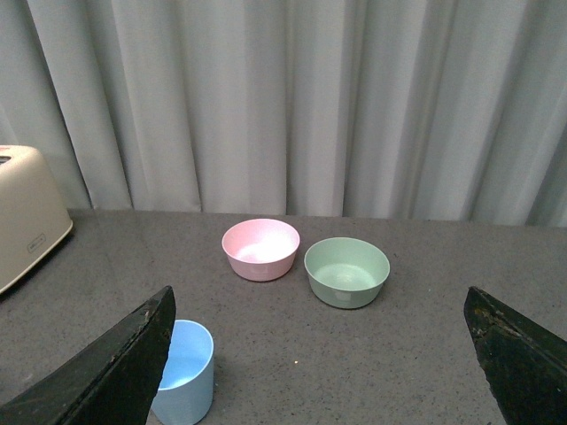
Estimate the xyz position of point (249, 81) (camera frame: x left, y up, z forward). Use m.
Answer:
(0.056, 0.219, 0.566)

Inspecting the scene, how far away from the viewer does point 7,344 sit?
0.432 metres

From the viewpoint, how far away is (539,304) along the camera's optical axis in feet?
1.610

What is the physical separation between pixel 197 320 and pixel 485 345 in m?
0.421

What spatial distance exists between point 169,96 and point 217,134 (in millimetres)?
101

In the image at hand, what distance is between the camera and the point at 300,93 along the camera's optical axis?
608 millimetres

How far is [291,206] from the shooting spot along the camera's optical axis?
72.6cm

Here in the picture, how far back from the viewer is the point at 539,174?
0.628 meters

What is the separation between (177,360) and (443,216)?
1.888 ft

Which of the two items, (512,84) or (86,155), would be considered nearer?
(512,84)

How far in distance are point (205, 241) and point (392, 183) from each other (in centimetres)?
36.5

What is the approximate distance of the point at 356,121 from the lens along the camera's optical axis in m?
0.643

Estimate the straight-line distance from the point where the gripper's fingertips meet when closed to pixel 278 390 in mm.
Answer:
324

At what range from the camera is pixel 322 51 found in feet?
1.817

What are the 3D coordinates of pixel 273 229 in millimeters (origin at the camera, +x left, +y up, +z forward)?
(18, -22, 601)

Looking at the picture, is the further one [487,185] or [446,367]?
[487,185]

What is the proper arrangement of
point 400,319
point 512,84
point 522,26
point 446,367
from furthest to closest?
point 512,84 > point 522,26 > point 400,319 > point 446,367

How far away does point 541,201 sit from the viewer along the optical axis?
2.222 ft

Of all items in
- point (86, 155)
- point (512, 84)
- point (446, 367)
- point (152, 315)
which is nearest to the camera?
point (152, 315)

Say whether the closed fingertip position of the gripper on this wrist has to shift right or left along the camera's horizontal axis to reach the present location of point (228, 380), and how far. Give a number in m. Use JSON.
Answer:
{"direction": "left", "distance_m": 0.070}

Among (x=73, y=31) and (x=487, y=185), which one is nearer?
(x=73, y=31)

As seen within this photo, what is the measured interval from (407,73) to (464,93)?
0.114m

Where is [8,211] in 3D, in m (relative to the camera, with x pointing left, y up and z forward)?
(0.393, 0.008, 0.498)

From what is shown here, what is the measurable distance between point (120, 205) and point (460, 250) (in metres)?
0.656

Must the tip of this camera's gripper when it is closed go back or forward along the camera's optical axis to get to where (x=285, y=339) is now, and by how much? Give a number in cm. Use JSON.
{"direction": "forward", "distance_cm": 33.6}

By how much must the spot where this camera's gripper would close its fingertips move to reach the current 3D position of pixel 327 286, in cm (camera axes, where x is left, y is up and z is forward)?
(-4.9, -6.9, 36.3)

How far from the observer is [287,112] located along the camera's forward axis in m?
0.627
